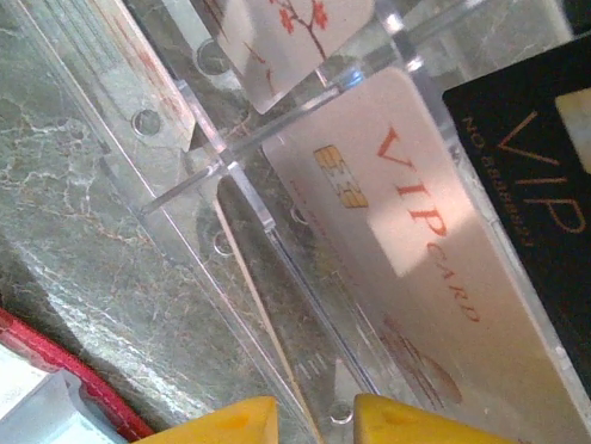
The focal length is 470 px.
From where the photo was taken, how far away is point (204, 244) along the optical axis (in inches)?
5.06

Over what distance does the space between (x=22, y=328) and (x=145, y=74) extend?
0.074 meters

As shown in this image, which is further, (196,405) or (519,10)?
(196,405)

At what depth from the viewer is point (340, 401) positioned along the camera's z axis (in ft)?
0.454

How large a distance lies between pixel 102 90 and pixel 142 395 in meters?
0.086

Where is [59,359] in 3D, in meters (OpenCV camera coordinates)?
(-0.065, 0.038, 0.129)

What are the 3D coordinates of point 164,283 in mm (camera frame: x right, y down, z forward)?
(-36, 17, 130)

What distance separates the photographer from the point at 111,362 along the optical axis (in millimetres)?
135

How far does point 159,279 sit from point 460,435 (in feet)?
0.292

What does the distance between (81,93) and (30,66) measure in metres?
0.014

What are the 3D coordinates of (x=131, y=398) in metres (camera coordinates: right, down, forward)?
(-0.048, 0.052, 0.137)

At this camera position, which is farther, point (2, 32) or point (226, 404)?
point (226, 404)

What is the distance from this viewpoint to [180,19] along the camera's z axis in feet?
0.385

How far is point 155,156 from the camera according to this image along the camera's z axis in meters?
0.124

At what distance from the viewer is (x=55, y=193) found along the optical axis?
125 millimetres

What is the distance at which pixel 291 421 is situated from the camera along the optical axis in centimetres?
14.0

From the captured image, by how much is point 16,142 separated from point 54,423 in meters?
0.075

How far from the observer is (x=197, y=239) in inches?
5.04

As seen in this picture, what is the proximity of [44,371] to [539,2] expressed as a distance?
0.162 metres

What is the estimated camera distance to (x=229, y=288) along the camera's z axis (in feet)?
0.430
